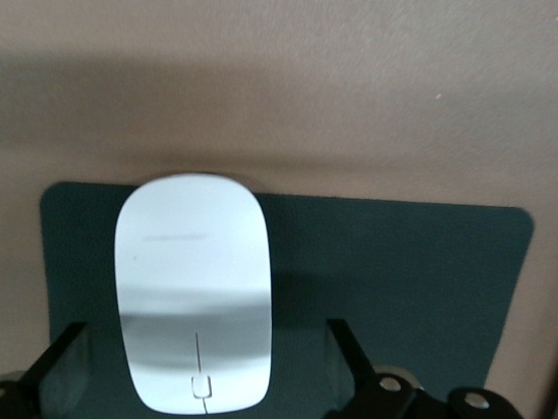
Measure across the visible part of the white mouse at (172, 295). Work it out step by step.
Actual size ≈ 6.0 cm
Opposite edges: (117, 299), (271, 289)
Size in pixels = √((271 - 117)² + (299 - 289)²) = 154 px
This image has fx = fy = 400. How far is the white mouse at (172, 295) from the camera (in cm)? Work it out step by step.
Depth = focal length · actual size / size in pixels = 400 · 6.0 / 154 = 15.6 cm
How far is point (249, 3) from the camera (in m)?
0.139
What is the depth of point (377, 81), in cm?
14.8
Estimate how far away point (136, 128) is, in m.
0.150
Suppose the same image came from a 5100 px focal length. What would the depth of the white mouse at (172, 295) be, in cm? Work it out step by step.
Depth = focal length · actual size / size in pixels = 5100 · 6.0 / 154 = 198.7 cm
